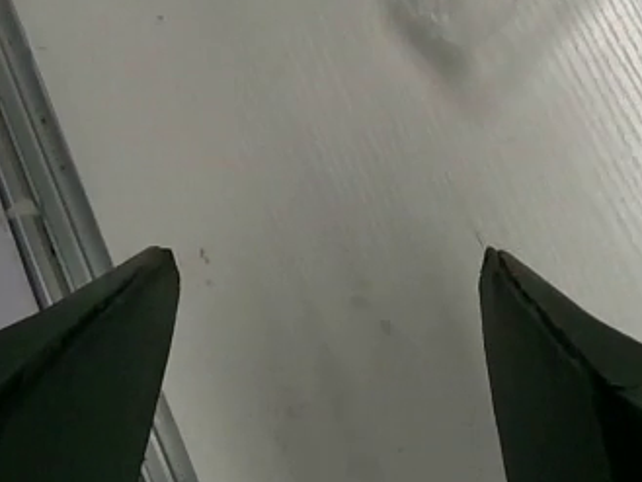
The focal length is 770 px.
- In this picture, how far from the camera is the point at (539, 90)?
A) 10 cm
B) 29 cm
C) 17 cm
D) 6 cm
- B) 29 cm
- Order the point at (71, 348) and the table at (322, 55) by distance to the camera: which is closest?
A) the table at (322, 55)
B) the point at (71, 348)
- B) the point at (71, 348)
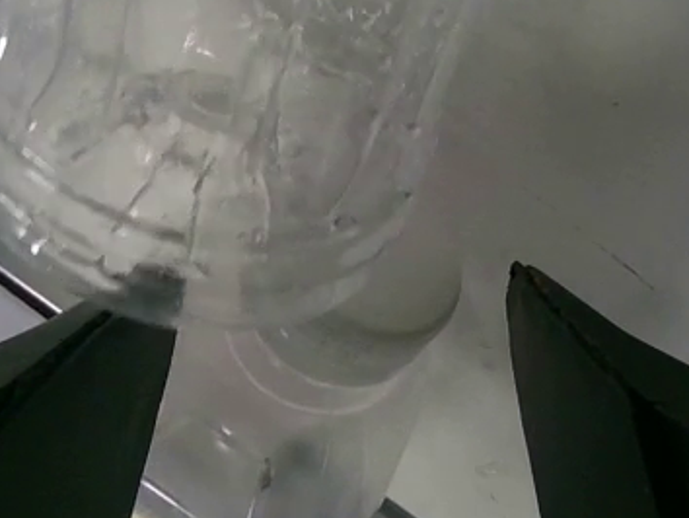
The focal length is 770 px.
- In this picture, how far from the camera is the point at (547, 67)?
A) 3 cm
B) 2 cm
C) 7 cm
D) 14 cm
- D) 14 cm
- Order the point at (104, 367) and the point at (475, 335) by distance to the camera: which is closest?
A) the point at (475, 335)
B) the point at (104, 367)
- B) the point at (104, 367)
